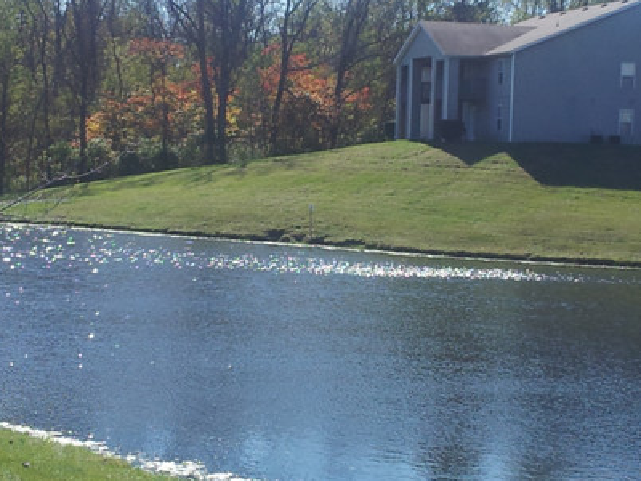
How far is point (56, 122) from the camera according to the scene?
75282 millimetres

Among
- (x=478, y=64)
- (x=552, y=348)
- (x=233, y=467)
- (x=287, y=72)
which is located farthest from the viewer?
(x=287, y=72)

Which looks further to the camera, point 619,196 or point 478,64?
point 478,64

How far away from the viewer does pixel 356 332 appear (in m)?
23.8

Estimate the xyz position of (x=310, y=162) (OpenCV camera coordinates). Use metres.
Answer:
(-0.57, -4.28, 59.19)

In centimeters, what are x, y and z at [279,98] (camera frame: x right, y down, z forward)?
(-275, -953, 7220)

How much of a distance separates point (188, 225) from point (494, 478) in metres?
33.2

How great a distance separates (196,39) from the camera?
74.0m

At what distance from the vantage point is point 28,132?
74152 millimetres

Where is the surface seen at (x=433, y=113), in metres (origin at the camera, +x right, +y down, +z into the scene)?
(6.55, -7.38, 62.14)

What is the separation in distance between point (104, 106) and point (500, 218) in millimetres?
37859

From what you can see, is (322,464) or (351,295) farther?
(351,295)

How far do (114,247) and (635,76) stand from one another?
101ft

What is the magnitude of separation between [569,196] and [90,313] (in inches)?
1060

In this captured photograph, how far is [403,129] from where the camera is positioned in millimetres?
67585

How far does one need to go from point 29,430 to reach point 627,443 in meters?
8.62

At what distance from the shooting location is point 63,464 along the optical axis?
40.2 feet

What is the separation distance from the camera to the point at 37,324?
23742 millimetres

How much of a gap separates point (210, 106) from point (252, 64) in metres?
6.05

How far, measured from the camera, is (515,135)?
186 ft

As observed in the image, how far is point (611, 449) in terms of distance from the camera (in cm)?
1555

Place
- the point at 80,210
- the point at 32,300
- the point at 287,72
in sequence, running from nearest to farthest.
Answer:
the point at 32,300 → the point at 80,210 → the point at 287,72
